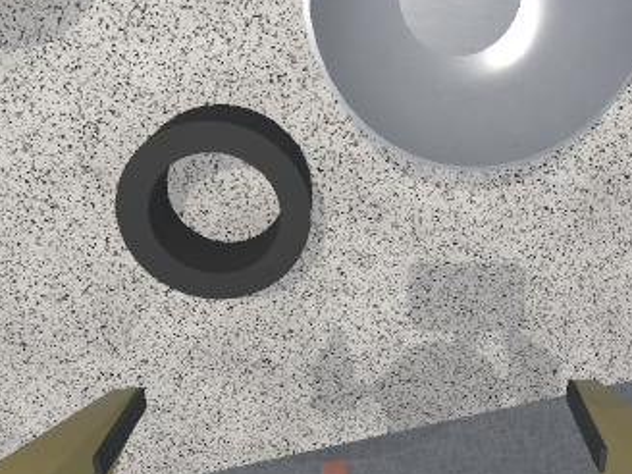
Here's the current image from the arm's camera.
Please identify which of the spot at (x=174, y=155) and the spot at (x=26, y=268) is nearest the camera.
spot at (x=174, y=155)
i need the depth for the spot at (x=340, y=87)
Give it in inches.
12.8
Where along the depth axis is the spot at (x=26, y=99), counting from the camera, in inches?
15.4
What is the true 3D distance from the spot at (x=340, y=87) to the spot at (x=26, y=99), in inches?
7.8
